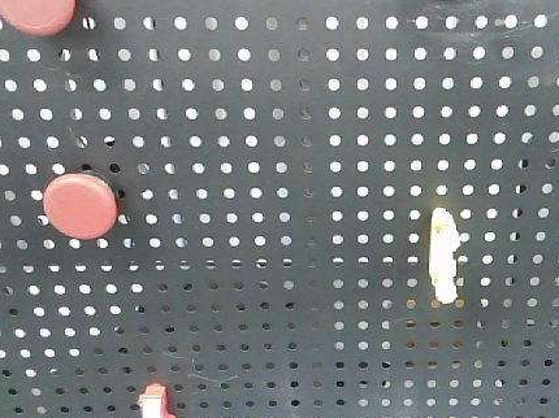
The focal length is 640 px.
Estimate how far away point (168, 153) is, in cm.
36.6
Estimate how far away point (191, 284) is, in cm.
40.3
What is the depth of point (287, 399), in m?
0.447
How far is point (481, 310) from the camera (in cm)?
41.9
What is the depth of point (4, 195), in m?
0.374
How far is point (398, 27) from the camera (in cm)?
34.1
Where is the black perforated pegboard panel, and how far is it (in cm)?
(255, 262), 40.0 cm
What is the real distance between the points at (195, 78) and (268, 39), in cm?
4.5
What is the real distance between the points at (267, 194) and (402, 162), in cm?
8.2
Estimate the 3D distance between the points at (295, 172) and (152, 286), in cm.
11.9
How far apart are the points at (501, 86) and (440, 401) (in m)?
0.217
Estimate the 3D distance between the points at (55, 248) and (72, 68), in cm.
11.3
